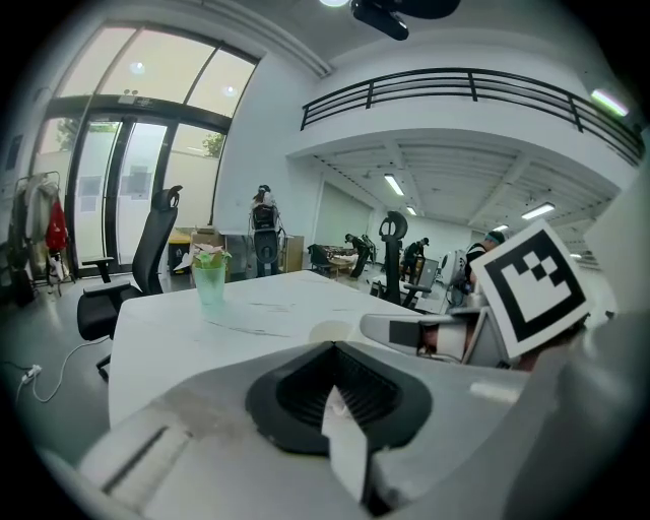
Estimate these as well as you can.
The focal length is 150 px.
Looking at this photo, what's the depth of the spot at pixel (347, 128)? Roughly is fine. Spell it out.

One hundred seventy-eight centimetres

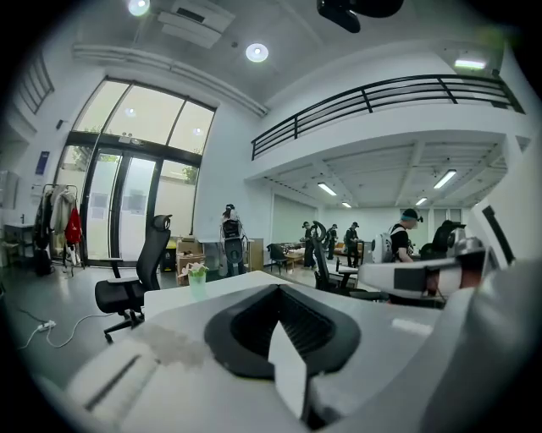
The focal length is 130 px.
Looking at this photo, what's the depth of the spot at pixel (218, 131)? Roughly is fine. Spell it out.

Two hundred eighty-three centimetres

